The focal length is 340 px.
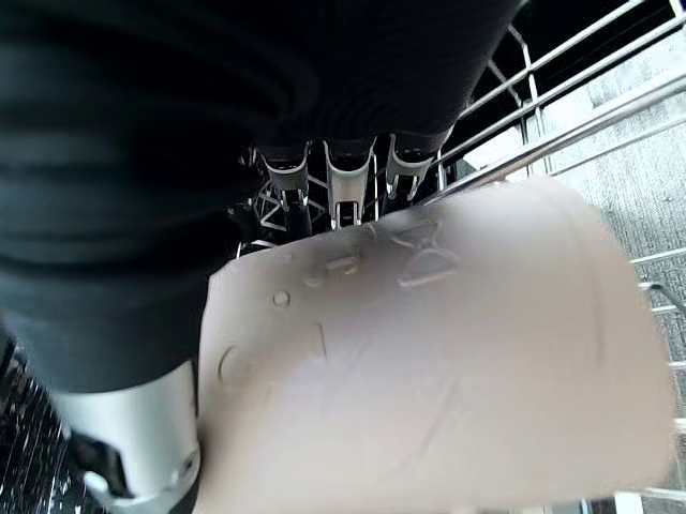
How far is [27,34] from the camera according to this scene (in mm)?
36

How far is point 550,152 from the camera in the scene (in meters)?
0.108

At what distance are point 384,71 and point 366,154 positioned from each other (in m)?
0.054

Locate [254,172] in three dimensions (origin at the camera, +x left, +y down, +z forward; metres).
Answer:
(0.014, -0.019, 0.065)

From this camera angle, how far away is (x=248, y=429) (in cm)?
8.4

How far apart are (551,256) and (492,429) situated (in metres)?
0.040

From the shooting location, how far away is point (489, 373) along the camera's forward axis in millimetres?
73

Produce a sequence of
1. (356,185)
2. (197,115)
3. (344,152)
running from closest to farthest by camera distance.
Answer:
(197,115), (344,152), (356,185)

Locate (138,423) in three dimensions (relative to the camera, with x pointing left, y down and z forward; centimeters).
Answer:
(3.7, 2.9, 6.7)

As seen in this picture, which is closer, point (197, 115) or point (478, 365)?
point (197, 115)

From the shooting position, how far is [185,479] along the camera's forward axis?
8.0 centimetres

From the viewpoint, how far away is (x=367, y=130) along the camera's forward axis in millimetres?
81

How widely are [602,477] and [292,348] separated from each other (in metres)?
0.068

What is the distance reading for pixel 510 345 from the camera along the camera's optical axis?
0.243 ft

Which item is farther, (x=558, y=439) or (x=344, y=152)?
(x=344, y=152)

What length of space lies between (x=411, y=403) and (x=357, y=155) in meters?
0.080

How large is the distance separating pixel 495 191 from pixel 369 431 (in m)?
0.067

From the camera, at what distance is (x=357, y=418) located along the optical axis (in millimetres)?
77

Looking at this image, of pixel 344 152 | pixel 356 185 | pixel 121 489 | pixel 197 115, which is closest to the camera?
pixel 197 115

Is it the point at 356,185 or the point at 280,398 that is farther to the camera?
the point at 356,185

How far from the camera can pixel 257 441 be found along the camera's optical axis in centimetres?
8.3

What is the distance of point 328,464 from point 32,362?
6.2cm

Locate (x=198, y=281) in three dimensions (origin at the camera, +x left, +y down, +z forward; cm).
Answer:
(2.3, 0.1, 6.0)
